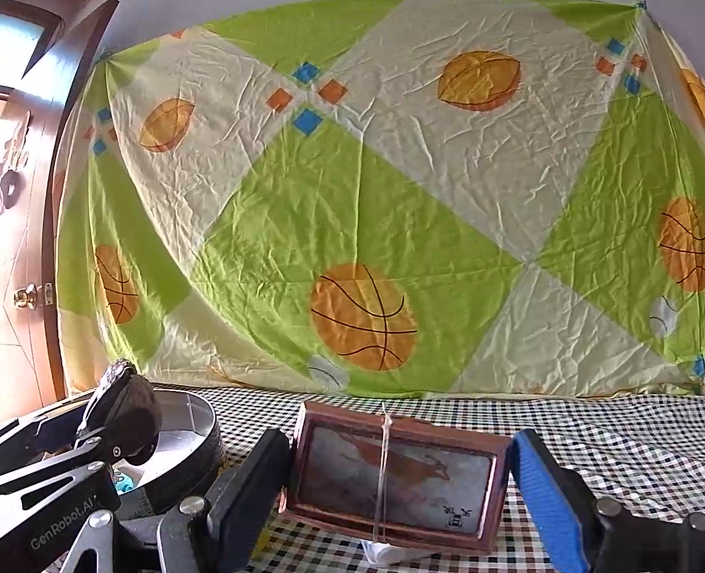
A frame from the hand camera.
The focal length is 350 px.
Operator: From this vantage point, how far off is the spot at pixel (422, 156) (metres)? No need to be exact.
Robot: 0.48 m
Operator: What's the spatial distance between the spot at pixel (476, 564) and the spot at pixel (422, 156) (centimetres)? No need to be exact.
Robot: 49 cm
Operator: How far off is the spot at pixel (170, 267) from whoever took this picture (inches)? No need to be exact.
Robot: 23 in
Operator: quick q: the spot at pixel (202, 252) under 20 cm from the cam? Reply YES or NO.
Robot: NO
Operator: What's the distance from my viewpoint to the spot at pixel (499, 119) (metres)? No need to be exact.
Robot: 0.45 m
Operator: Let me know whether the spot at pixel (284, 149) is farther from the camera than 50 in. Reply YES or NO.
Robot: NO
